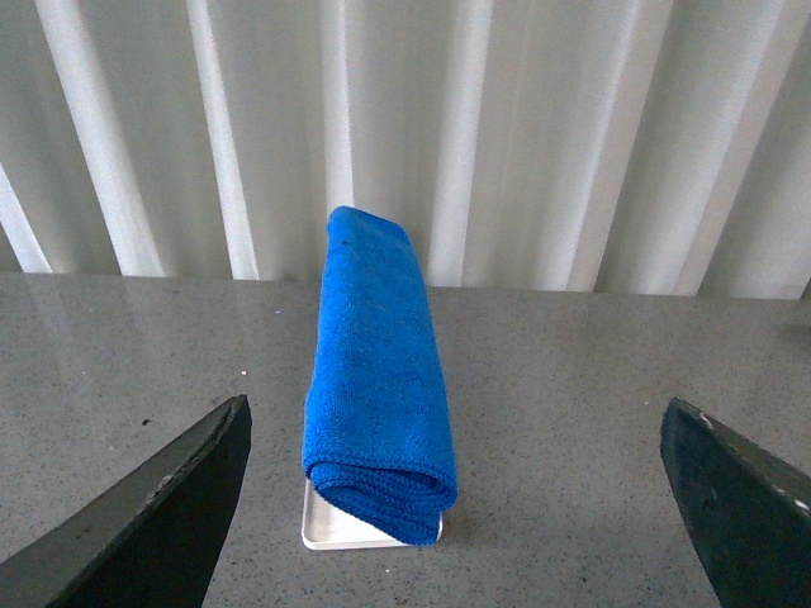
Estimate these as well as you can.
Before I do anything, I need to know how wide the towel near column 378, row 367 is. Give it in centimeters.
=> 9.4 centimeters
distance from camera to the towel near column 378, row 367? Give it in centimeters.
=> 34.7 centimeters
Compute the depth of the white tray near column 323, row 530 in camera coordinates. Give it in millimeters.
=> 386 millimeters
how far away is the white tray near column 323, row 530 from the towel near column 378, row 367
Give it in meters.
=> 0.142 meters
